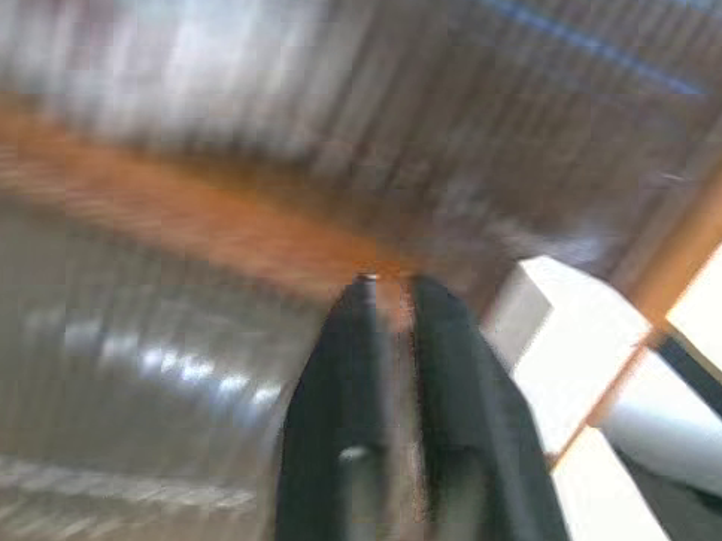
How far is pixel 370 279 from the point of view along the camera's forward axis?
107mm

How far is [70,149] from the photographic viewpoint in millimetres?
150

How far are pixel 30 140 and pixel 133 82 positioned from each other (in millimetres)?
32

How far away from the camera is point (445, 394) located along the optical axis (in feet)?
0.253

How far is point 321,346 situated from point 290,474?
2.3 centimetres

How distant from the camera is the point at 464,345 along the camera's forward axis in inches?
3.36

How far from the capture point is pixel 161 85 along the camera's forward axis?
14.4 cm

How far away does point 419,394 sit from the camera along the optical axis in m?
0.080

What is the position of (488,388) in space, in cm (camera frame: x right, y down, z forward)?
(1.7, 1.6, 7.9)

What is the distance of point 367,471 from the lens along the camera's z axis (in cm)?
7.0

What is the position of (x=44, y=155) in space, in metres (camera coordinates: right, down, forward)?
(-0.083, -0.030, 0.150)

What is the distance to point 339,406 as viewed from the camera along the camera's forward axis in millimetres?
76

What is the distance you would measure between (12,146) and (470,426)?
138mm

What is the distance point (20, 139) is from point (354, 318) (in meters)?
0.111

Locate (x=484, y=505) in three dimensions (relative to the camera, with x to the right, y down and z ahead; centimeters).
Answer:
(1.4, 2.7, 6.7)

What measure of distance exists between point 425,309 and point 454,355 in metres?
0.013

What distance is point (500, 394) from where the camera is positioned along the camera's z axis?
0.261ft
